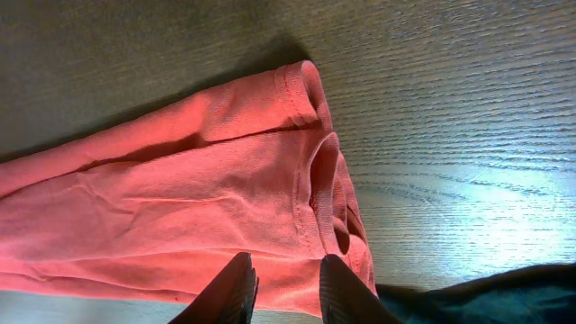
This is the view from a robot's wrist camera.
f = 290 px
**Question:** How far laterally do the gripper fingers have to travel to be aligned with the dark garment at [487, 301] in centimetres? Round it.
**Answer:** 12 centimeters to the right

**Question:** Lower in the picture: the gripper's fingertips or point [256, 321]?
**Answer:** point [256, 321]

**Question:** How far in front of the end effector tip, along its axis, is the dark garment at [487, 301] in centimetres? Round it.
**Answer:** 5 centimeters

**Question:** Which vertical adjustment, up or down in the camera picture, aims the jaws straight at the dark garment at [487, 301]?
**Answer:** down

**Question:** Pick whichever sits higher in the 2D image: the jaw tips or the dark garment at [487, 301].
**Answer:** the jaw tips

